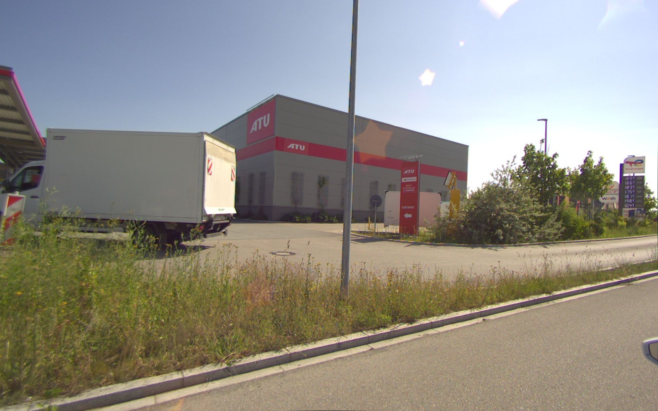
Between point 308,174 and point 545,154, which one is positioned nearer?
point 545,154

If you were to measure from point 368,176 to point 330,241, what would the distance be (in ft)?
62.1

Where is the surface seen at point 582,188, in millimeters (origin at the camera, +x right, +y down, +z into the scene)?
(17606, -1312, 23683)

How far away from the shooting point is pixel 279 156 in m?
25.7

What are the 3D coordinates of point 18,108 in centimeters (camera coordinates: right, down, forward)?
(-1582, -481, 1705)

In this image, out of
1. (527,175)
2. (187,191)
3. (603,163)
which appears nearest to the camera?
(187,191)

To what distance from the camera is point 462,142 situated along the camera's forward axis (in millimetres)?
39631

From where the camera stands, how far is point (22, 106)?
55.9 feet

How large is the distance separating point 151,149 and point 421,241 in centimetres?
1012

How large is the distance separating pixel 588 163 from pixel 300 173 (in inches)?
810

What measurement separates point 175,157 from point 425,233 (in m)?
11.0

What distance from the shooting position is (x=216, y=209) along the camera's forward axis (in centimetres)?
948

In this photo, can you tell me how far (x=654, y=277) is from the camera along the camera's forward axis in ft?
26.6

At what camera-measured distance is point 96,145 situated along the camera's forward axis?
30.0 feet

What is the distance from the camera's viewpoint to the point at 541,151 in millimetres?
19165

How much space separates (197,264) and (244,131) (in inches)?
948

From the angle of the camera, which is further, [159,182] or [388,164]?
[388,164]

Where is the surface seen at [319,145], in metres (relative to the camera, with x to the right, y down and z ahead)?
(-0.97, -4.95, 27.88)

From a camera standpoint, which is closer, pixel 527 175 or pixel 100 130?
pixel 100 130

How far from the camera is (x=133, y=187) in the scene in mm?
9087

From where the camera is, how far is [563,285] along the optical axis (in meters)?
6.54

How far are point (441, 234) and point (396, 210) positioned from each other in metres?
4.56

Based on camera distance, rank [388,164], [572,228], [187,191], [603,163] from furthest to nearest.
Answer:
[388,164]
[603,163]
[572,228]
[187,191]
